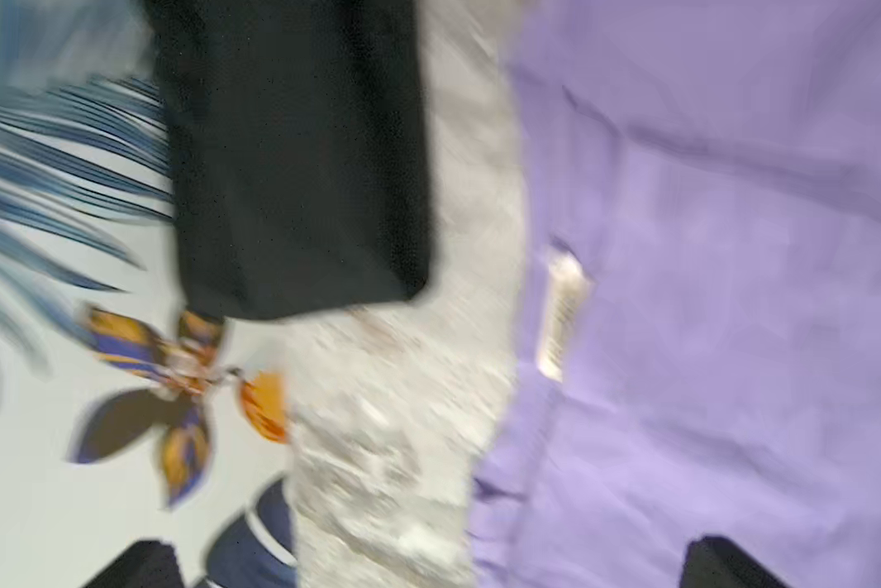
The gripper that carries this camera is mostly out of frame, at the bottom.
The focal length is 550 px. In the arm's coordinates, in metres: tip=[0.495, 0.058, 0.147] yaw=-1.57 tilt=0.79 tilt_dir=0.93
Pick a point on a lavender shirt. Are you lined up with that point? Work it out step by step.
Lavender shirt: pixel (875, 68)
Spot straight below the gripper: (665, 401)
Error right in the image ≈ 0.057 m
Error up in the image ≈ 0.098 m
Image right, in the arm's axes = (cos(yaw), sin(yaw)) = (cos(-1.57), sin(-1.57)) = (0.001, -1.000)
Image up, in the arm's axes = (-sin(yaw), cos(yaw)) = (1.000, 0.001)
Move = error right * image right + error up * image up = 0.057 * (0.001, -1.000) + 0.098 * (1.000, 0.001) = (0.098, -0.057) m
Goal = tip + move = (0.495, 0.058) + (0.098, -0.057) = (0.593, 0.001) m
Length of the move = sqrt(0.098^2 + (-0.057)^2) = 0.113 m
Lined up (within 0.02 m)? 0.113 >= 0.02, so no
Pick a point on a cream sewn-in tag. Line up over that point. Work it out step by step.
Cream sewn-in tag: pixel (567, 278)
Spot straight below the gripper: (665, 401)
Error right in the image ≈ -0.037 m
Error up in the image ≈ 0.040 m
Image right, in the arm's axes = (cos(yaw), sin(yaw)) = (cos(-1.57), sin(-1.57)) = (0.001, -1.000)
Image up, in the arm's axes = (-sin(yaw), cos(yaw)) = (1.000, 0.001)
Move = error right * image right + error up * image up = -0.037 * (0.001, -1.000) + 0.040 * (1.000, 0.001) = (0.040, 0.037) m
Goal = tip + move = (0.495, 0.058) + (0.040, 0.037) = (0.535, 0.095) m
Length of the move = sqrt(0.040^2 + 0.037^2) = 0.054 m
Lined up before moving (within 0.02 m)? 0.054 >= 0.02, so no
